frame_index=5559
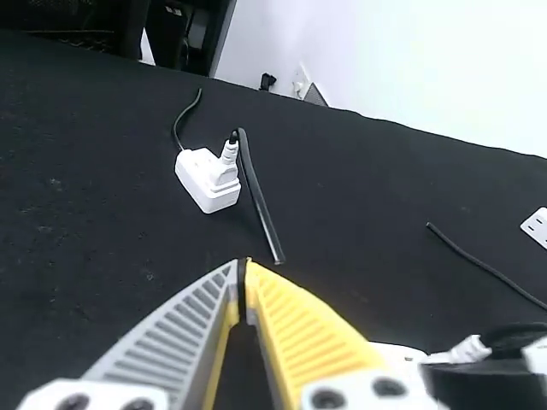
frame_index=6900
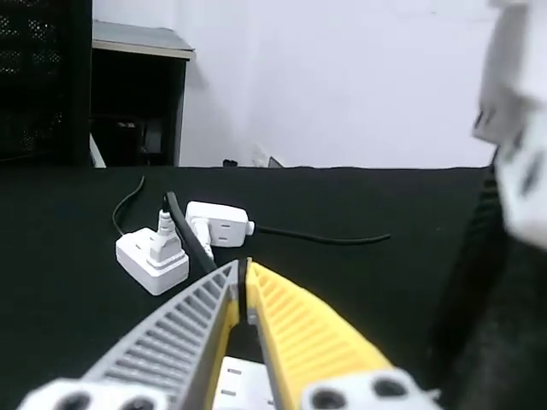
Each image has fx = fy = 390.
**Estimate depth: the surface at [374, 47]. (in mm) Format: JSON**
{"estimate_mm": 1047}

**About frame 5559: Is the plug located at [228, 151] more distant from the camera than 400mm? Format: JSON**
{"estimate": false}

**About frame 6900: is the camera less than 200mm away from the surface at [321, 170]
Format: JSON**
{"estimate": false}

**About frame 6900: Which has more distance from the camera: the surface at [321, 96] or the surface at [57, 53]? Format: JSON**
{"estimate": "surface at [321, 96]"}

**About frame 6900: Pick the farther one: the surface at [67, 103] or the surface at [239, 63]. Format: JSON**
{"estimate": "surface at [239, 63]"}

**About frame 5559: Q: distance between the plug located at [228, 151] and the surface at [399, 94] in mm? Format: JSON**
{"estimate_mm": 809}

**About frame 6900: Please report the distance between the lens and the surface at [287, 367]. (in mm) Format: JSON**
{"estimate_mm": 86}

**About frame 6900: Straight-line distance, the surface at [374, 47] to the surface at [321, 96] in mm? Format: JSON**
{"estimate_mm": 291}

